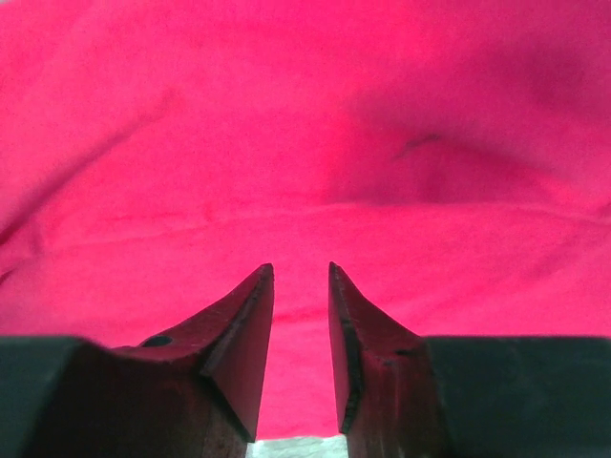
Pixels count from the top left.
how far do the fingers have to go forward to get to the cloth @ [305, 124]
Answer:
approximately 5.7 centimetres
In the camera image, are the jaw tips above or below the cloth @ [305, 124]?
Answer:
below
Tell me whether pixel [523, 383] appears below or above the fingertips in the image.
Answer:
below
